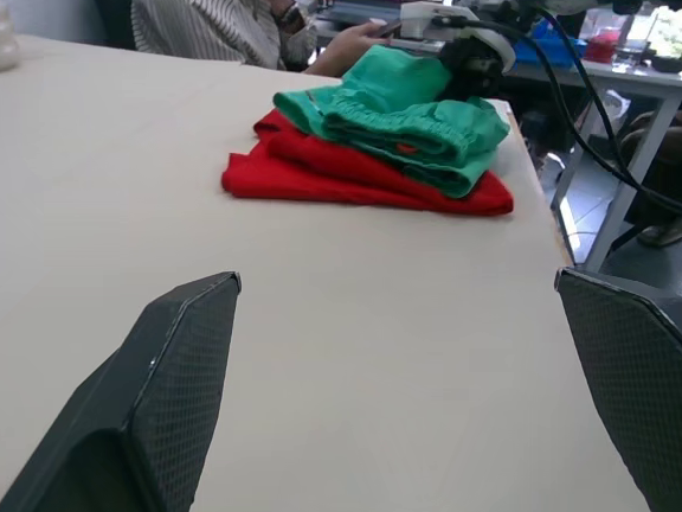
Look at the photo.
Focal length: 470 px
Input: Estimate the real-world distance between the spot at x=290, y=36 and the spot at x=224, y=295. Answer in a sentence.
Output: As the crow flies, the spot at x=290, y=36 to the spot at x=224, y=295 is 39.8 in.
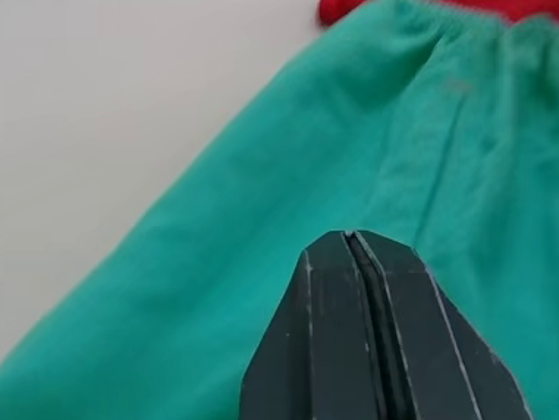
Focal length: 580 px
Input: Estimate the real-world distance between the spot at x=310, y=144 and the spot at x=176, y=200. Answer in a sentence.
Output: As the crow flies, the spot at x=310, y=144 to the spot at x=176, y=200 is 1.9 in.
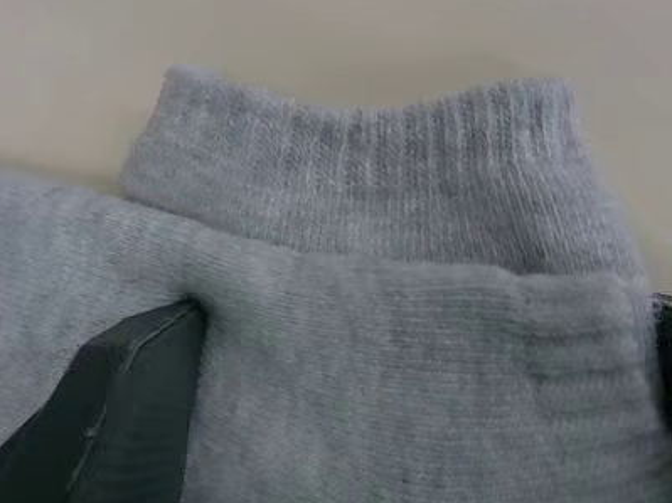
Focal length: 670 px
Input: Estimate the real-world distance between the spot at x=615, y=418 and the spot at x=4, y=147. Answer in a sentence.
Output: As the crow flies, the spot at x=615, y=418 to the spot at x=4, y=147 is 4.2 in.
